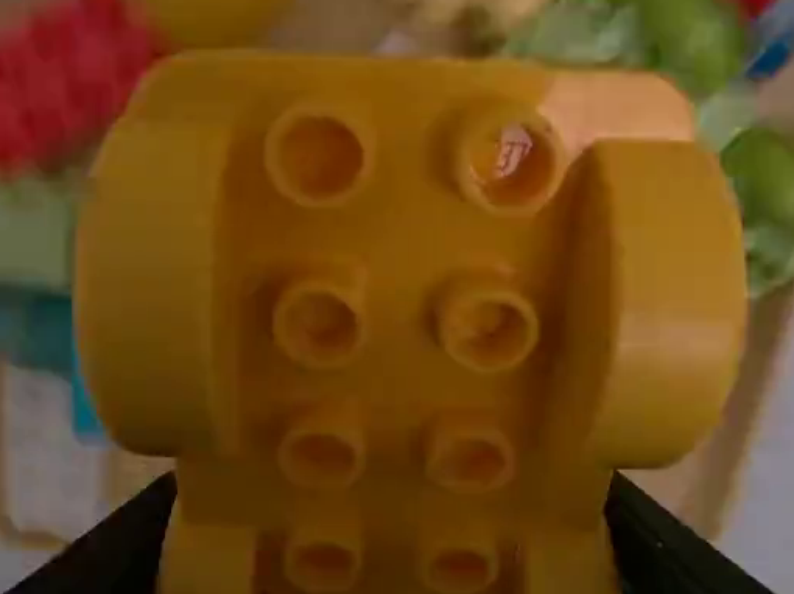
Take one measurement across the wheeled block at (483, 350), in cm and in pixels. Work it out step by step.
Actual size ≈ 5.7 cm
Edges: (83, 350), (741, 350)
Size in pixels = 741 - 83 = 658 px
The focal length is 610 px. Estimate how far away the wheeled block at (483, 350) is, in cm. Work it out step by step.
Depth = focal length × actual size / size in pixels = 610 × 5.7 / 658 = 5.3 cm
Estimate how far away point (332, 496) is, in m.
0.067
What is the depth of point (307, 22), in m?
0.168
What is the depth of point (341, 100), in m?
0.054
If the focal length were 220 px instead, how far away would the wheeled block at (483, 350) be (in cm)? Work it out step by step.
Depth = focal length × actual size / size in pixels = 220 × 5.7 / 658 = 1.9 cm
